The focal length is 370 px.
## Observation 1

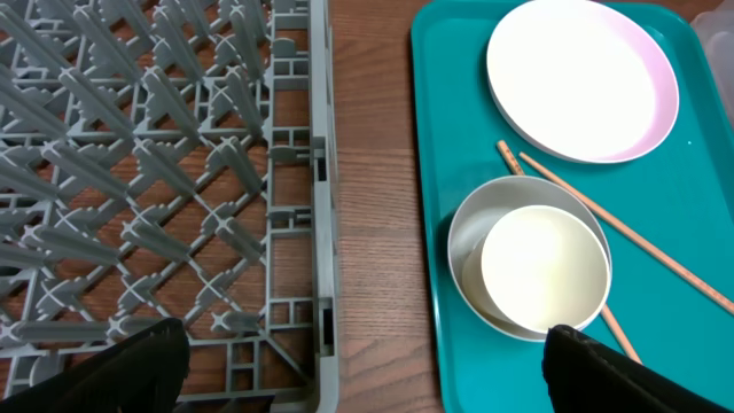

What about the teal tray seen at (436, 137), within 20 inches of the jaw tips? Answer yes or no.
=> Yes
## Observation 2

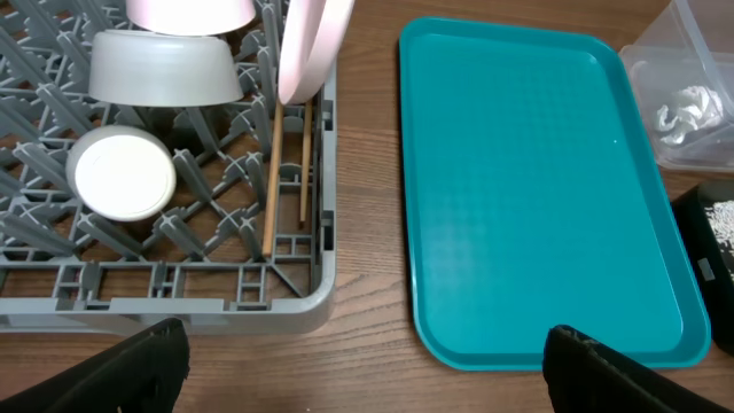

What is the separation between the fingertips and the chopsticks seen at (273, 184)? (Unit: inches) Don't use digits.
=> Ten inches
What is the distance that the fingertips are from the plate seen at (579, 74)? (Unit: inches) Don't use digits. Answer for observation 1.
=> Fifteen inches
